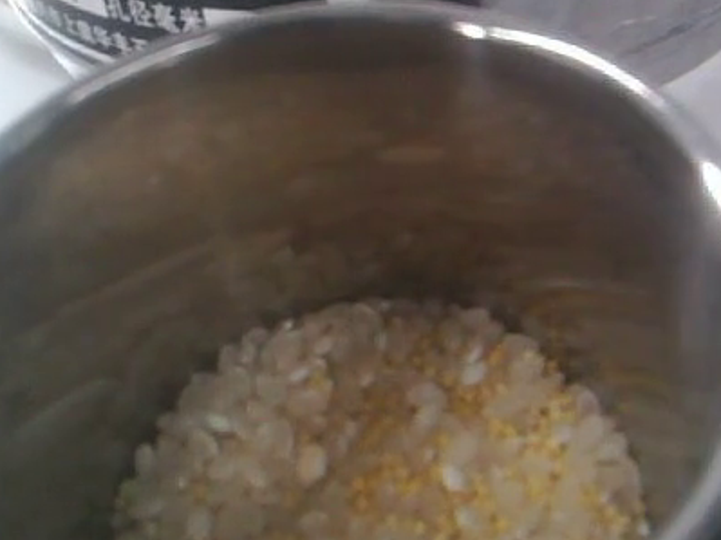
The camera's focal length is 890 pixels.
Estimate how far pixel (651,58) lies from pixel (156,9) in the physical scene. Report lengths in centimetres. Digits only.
9.5

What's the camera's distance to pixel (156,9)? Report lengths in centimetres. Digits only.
16.4

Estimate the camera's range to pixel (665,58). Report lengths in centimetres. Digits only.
17.2

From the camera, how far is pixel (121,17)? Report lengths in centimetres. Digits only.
16.9

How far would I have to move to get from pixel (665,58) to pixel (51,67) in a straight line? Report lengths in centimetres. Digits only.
15.3

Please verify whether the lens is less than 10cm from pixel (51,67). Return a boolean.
false

